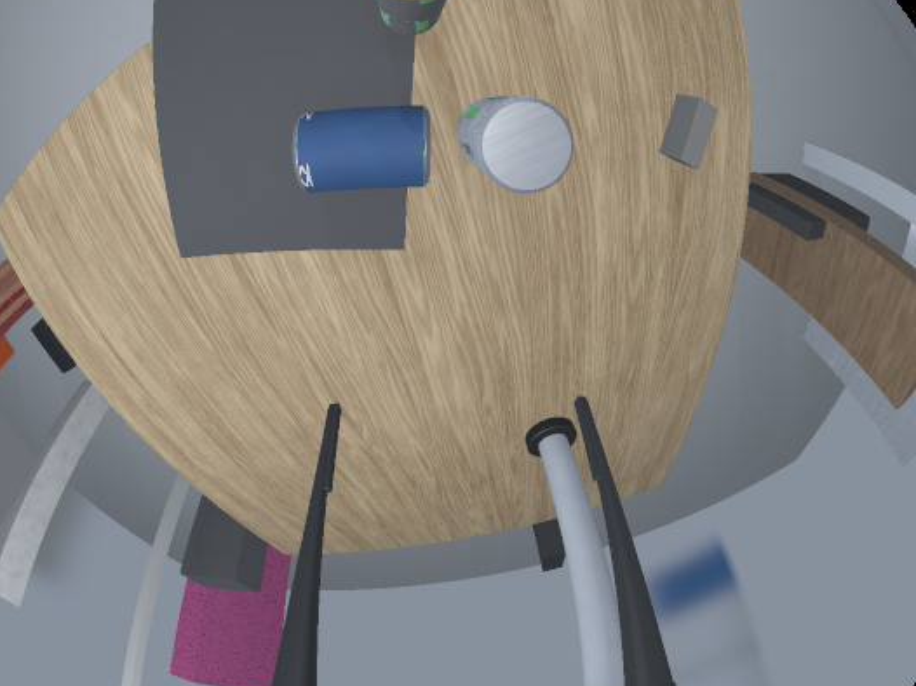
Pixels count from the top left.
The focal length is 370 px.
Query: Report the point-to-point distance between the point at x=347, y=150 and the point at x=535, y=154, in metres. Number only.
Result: 0.140
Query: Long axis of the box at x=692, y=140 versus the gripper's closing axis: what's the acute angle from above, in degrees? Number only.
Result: 78
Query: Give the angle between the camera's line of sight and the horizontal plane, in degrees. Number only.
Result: 52
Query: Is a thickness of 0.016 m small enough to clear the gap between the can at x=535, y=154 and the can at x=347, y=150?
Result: yes
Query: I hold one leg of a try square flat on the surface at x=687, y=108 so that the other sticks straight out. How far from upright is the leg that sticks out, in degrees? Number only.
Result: 89
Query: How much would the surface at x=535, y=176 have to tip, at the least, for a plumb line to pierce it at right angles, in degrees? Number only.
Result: 0
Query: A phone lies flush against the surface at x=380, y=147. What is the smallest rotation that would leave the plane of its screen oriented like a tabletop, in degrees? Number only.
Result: 7
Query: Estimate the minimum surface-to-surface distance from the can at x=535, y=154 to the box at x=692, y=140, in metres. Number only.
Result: 0.157
